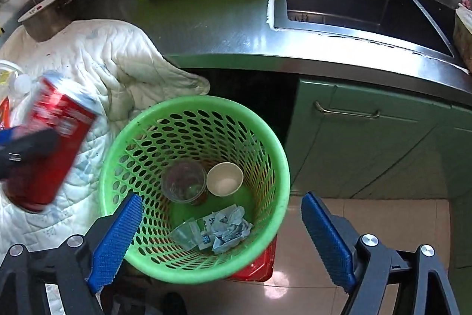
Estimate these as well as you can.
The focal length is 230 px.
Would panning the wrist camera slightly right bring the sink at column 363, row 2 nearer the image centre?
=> yes
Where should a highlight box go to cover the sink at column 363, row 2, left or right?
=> right
